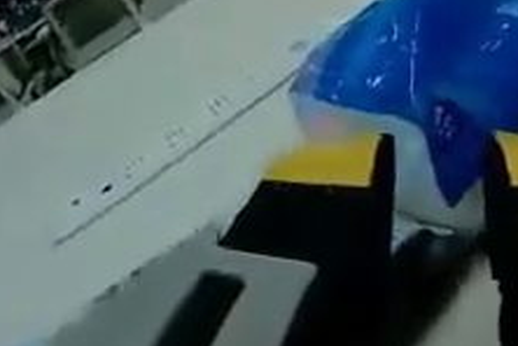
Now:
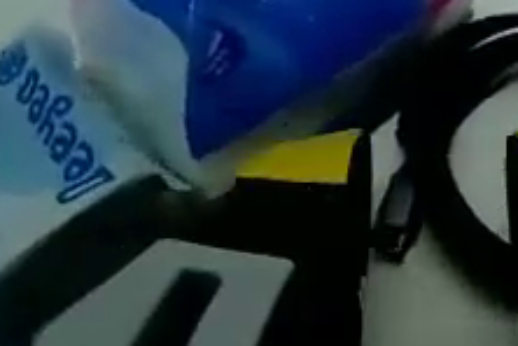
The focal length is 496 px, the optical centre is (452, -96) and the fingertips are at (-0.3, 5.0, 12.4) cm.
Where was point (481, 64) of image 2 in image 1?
out of view
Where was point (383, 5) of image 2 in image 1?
out of view
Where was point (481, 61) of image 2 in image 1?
out of view
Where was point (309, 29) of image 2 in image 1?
[506, 76]
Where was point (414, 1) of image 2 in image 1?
out of view
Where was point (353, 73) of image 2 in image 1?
out of view
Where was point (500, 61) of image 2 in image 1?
out of view
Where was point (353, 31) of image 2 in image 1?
out of view
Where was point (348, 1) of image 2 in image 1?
out of view
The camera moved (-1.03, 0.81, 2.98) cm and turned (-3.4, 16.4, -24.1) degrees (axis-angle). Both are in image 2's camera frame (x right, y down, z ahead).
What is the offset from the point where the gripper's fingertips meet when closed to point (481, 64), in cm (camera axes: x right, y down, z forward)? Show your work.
In image 1: out of view, so can't triangulate
Depth by eye: about 17.8 cm
Right of the camera: about 1.1 cm
Down from the camera: about 5.9 cm
From the fingertips = (right, down, depth) - fingertips = (1.1, 5.9, 17.8) - (-0.3, 5.0, 12.4) = (1.4, 0.9, 5.4) cm
Is that point where the fingertips would close? no
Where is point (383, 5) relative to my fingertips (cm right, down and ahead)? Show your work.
In image 1: out of view, so can't triangulate
Depth by eye: about 17.0 cm
Right of the camera = (x - centre x) * depth / focal length = (383 - 452) * 17.0 / 496 = -2.4 cm
Down from the camera = (y - centre y) * depth / focal length = (5 - (-96)) * 17.0 / 496 = 3.5 cm
From the fingertips = (right, down, depth) - fingertips = (-2.4, 3.5, 17.0) - (-0.3, 5.0, 12.4) = (-2.1, -1.5, 4.6) cm
Is that point where the fingertips would close? no
